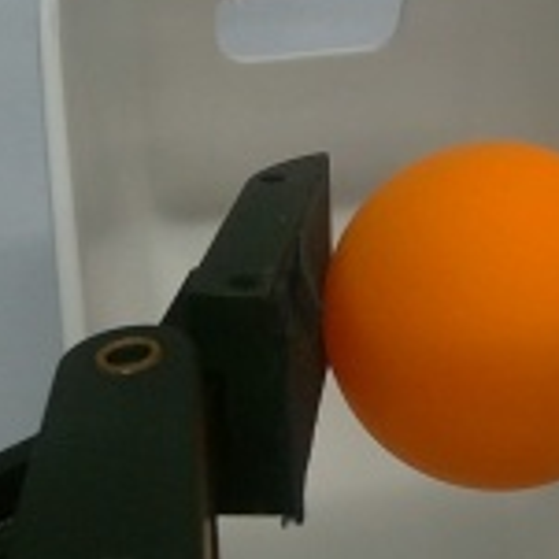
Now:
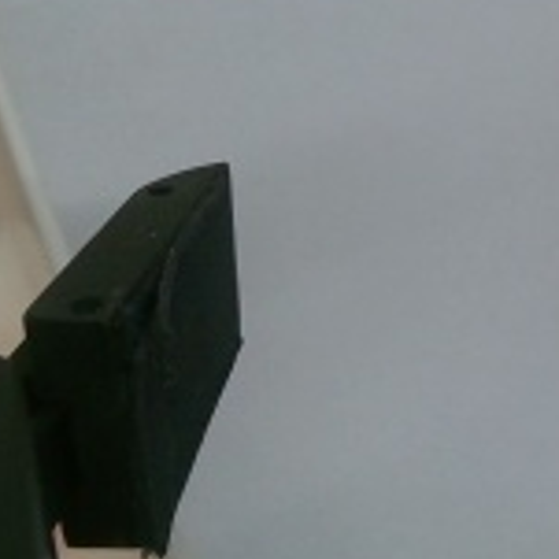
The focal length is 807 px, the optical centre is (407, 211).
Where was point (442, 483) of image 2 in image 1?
out of view
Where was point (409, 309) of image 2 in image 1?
out of view
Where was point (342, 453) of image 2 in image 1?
out of view
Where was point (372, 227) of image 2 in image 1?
out of view
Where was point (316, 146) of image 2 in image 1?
out of view
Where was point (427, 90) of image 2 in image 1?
out of view
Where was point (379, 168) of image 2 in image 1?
out of view
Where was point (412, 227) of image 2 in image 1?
out of view
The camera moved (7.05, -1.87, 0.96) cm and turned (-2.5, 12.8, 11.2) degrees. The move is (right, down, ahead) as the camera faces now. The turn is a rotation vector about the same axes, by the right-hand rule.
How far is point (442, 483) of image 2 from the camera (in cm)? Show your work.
Match in image 1: out of view, so can't triangulate
Depth: about 22.5 cm
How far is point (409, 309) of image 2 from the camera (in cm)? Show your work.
Match in image 1: out of view, so can't triangulate
Depth: about 24.7 cm
